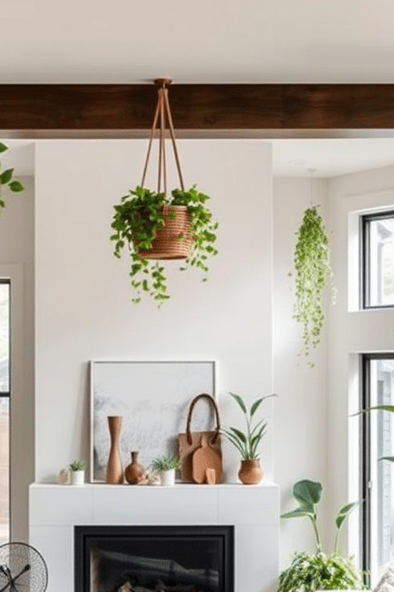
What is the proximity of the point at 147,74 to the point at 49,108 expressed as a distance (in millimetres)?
504

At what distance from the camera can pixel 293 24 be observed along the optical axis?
14.6 feet

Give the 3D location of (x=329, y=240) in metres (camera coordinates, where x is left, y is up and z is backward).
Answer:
(-0.95, 0.39, -8.30)

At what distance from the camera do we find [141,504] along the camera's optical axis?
711 cm

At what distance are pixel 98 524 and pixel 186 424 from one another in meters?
0.85

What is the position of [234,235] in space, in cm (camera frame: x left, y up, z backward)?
(-24, 39, -741)

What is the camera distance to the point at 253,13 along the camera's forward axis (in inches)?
170

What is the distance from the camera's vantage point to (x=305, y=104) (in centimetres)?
533

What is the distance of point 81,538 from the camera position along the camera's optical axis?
23.3ft

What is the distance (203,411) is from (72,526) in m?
1.12

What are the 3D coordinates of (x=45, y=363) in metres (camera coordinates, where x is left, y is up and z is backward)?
(0.97, -0.43, -7.32)

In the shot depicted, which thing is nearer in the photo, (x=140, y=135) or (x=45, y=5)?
(x=45, y=5)

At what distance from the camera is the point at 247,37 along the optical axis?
15.1ft

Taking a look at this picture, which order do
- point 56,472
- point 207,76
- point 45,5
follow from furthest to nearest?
point 56,472, point 207,76, point 45,5

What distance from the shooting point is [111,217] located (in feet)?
24.0

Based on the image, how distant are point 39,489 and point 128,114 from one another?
276 centimetres

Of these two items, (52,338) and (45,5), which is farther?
(52,338)

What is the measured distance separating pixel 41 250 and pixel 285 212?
1.94 metres

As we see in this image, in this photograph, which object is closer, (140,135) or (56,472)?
(140,135)

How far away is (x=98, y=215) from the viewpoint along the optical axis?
735 centimetres

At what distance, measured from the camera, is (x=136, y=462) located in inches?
284

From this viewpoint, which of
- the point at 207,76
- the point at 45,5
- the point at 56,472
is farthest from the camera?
the point at 56,472

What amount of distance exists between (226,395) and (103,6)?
359 centimetres
